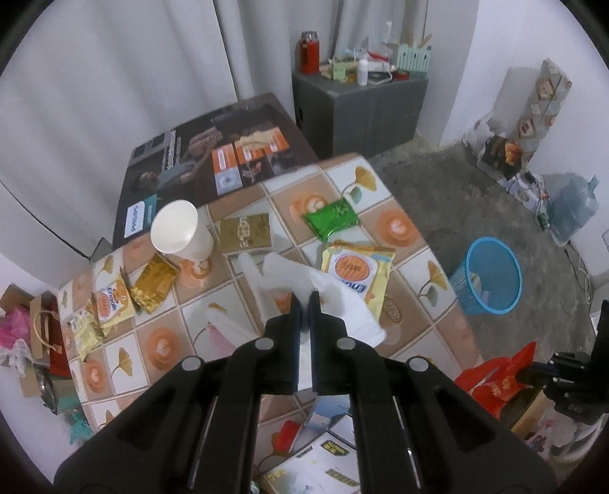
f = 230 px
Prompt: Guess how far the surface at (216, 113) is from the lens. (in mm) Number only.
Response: 619

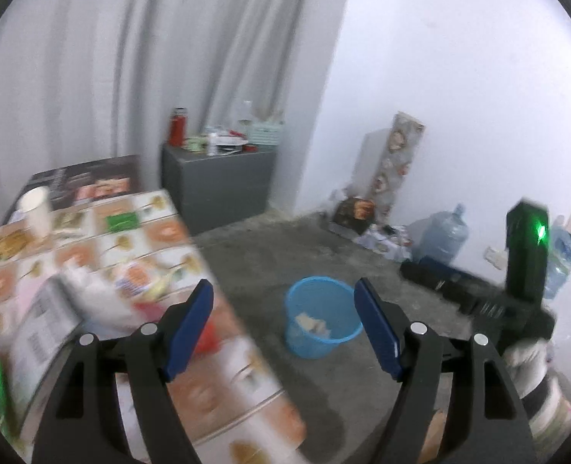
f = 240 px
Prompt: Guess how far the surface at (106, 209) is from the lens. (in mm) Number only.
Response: 401

